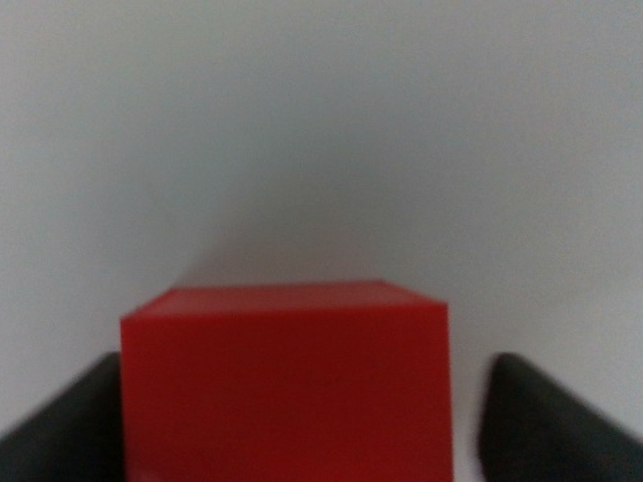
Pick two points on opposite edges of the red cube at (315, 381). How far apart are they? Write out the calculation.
True size ≈ 5.6 cm
Endpoints: (122, 381), (449, 381)
Apparent size = 449 − 122 = 327 px
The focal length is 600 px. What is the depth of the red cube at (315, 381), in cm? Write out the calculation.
Distance from the camera = focal length × true size / apparent size = 600 × 5.6 / 327 = 10.3 cm
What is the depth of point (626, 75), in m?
0.151
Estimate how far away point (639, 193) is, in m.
0.152
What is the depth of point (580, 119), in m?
0.151
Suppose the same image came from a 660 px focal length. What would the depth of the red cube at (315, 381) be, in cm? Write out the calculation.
Distance from the camera = focal length × true size / apparent size = 660 × 5.6 / 327 = 11.3 cm
